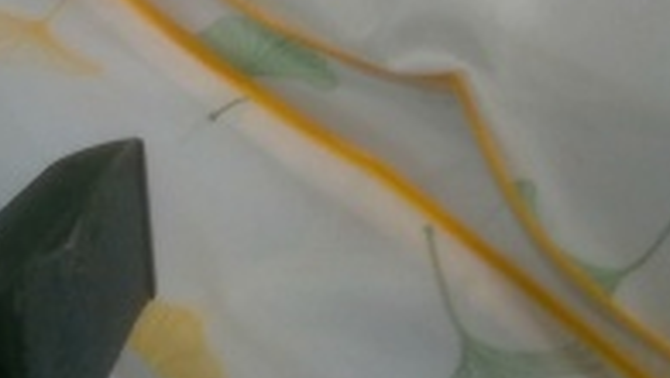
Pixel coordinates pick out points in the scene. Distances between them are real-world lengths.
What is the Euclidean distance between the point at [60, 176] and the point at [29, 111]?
Best guess: 155 millimetres.
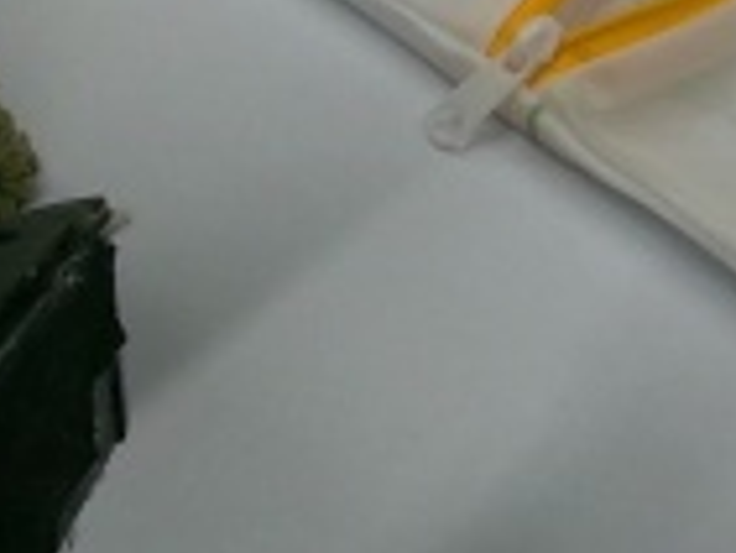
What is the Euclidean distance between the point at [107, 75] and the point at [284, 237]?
Best guess: 48 millimetres.
